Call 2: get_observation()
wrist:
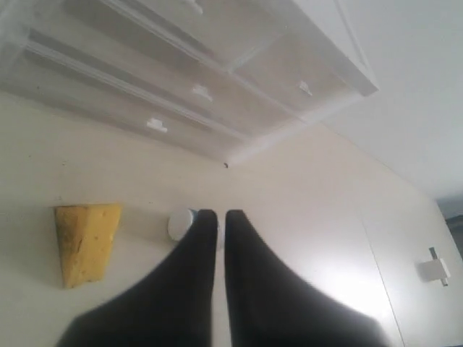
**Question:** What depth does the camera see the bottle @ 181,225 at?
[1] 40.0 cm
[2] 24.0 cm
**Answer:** 1

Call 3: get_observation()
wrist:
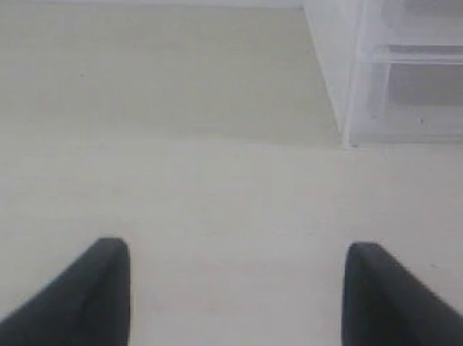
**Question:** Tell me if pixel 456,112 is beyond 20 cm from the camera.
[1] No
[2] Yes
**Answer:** 2

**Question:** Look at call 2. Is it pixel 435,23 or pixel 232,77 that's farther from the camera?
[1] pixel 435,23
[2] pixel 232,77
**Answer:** 1

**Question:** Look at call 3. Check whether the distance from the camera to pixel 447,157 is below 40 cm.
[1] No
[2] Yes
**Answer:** 1

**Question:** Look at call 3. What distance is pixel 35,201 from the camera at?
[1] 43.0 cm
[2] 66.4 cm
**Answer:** 1

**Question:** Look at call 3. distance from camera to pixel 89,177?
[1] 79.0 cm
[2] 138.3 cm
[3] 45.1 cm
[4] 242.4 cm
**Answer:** 3

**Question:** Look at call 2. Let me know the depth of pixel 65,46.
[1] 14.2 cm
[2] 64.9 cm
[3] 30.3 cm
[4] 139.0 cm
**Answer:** 3

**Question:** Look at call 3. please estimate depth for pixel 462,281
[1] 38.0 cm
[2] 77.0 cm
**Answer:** 1

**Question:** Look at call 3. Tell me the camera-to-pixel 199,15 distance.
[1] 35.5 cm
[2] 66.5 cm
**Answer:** 2

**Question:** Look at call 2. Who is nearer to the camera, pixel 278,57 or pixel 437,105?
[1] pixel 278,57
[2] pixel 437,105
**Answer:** 1

